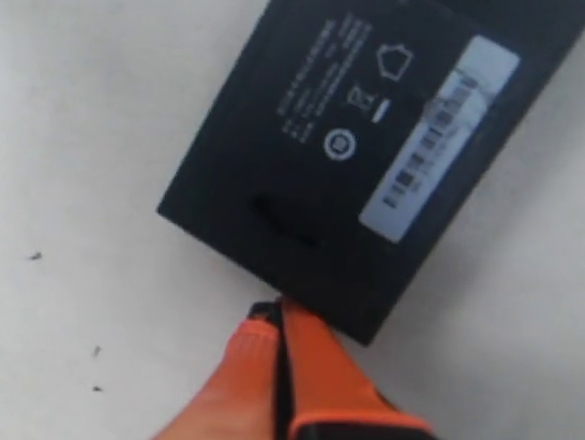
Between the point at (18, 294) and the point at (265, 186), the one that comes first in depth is the point at (265, 186).
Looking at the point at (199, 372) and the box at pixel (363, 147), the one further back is the point at (199, 372).
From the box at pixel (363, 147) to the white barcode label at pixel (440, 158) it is 1.4 cm.
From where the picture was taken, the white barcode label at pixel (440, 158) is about 10.0 cm away.
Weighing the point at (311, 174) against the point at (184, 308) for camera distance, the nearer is the point at (311, 174).
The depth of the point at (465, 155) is 10.0 cm.
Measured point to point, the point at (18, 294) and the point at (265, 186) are 8.1 cm apart.
